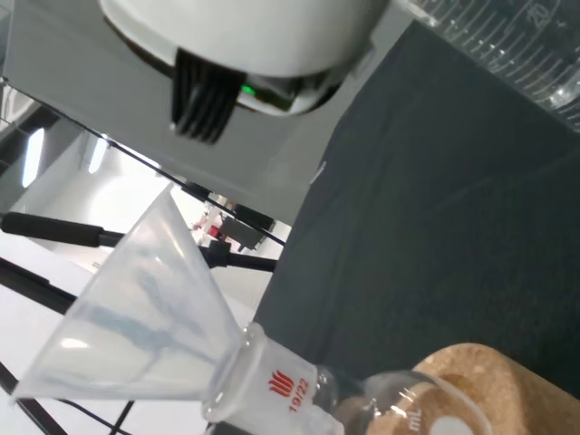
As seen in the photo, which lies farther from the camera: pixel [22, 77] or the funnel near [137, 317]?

It's pixel [22, 77].

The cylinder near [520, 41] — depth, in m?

Estimated at 0.134 metres.

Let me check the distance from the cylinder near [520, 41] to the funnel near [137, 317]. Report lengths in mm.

Straight line: 110 millimetres.

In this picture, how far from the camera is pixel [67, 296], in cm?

The depth is 77.5 centimetres.

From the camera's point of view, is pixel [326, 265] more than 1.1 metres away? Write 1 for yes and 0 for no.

0

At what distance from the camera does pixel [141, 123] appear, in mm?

Somewhere near 2028 millimetres.

